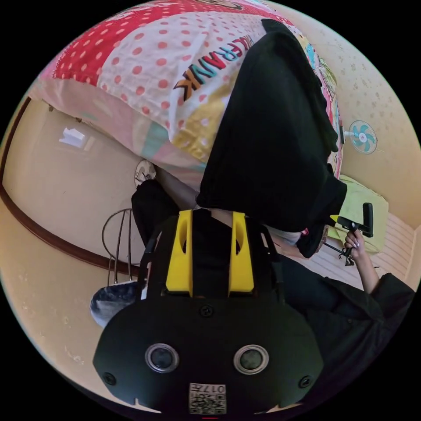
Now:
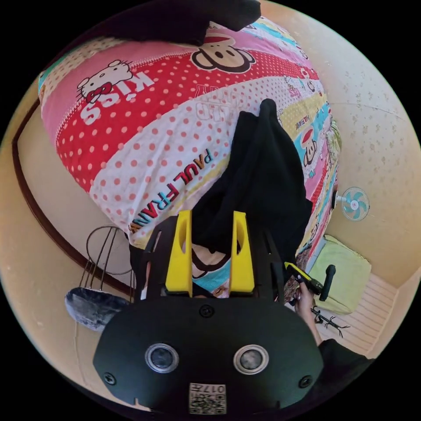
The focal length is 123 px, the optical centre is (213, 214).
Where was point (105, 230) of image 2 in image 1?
[118, 215]
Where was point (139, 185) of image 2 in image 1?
[195, 36]
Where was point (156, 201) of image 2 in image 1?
[220, 51]
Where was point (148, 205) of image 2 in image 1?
[210, 53]
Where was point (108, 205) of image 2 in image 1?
[140, 60]
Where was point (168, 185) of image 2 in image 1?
[228, 43]
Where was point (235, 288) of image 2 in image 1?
on the gripper
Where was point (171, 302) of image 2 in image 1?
on the gripper
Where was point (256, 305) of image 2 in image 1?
on the gripper
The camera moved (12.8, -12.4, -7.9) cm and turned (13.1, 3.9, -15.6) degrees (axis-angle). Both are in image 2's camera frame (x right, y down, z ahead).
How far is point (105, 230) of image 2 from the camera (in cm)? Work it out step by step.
Same point in image 1: (118, 215)
Lens distortion: too large to triangulate
Depth by eye ~ 67.5 cm
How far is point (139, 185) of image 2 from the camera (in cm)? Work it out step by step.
Same point in image 1: (195, 36)
Lens distortion: too large to triangulate
Depth by eye ~ 15.2 cm
